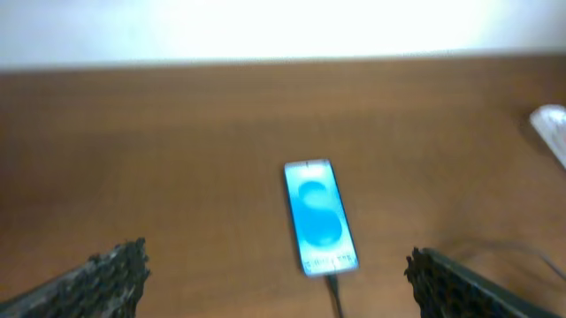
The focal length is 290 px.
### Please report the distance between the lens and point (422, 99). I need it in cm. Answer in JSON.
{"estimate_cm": 55.7}

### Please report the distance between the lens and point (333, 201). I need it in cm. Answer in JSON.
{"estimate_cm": 41.7}

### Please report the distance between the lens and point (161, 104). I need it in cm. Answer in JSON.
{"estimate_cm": 48.6}

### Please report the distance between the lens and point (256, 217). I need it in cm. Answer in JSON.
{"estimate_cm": 39.9}

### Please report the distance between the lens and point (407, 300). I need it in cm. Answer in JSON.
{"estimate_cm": 36.2}

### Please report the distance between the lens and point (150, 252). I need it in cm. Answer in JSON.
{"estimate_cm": 36.2}

